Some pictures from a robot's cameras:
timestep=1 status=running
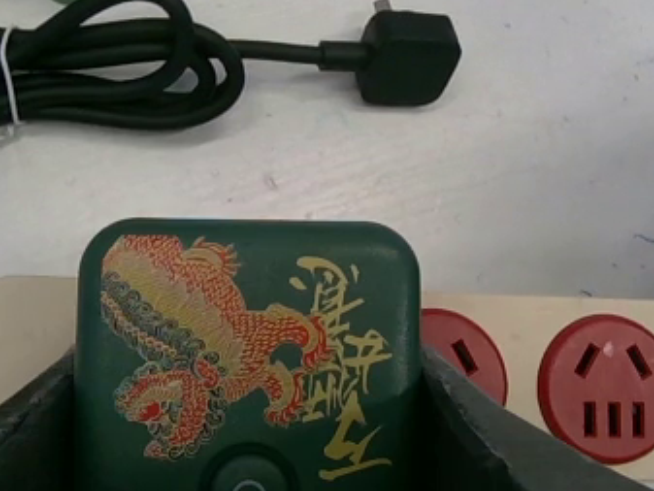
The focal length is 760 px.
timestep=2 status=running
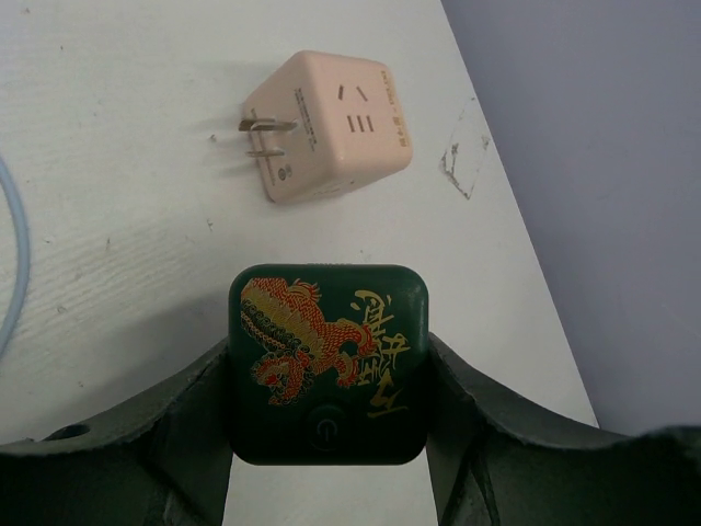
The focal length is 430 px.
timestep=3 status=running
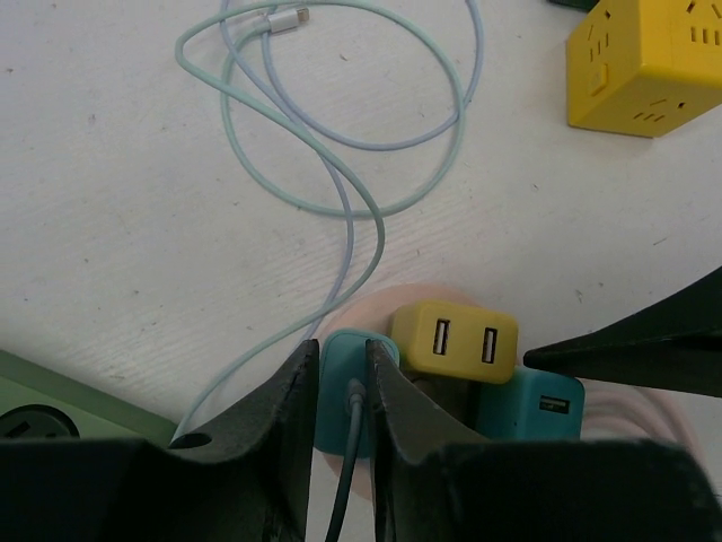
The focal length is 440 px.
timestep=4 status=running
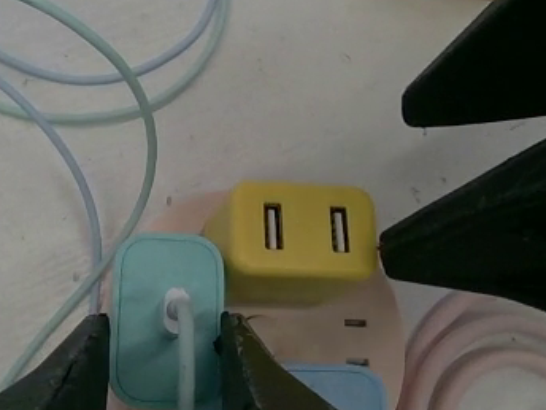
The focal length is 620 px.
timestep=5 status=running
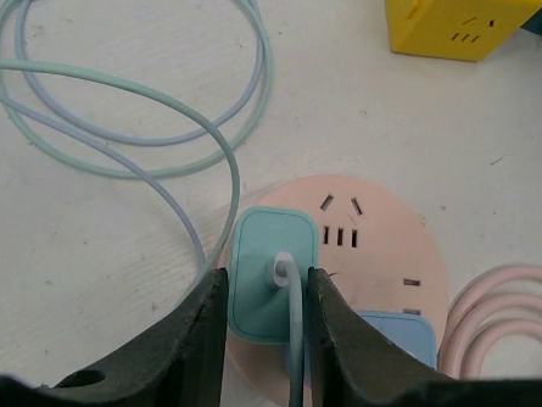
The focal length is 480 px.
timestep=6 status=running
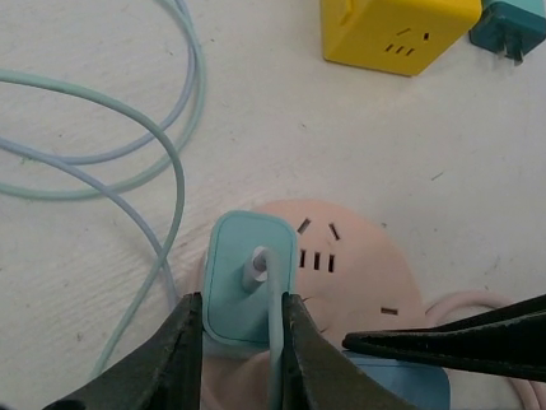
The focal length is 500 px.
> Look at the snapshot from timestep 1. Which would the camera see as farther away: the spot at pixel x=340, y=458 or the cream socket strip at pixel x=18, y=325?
cream socket strip at pixel x=18, y=325
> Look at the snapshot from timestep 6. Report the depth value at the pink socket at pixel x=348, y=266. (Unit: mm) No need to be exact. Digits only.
206
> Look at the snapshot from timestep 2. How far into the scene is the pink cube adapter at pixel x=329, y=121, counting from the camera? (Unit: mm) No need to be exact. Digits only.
178
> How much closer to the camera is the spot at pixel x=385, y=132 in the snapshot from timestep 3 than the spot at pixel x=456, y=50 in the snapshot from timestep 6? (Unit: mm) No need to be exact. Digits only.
72
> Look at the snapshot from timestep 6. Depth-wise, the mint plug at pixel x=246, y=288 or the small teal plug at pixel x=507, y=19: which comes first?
mint plug
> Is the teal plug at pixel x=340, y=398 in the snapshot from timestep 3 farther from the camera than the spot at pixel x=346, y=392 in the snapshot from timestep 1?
yes
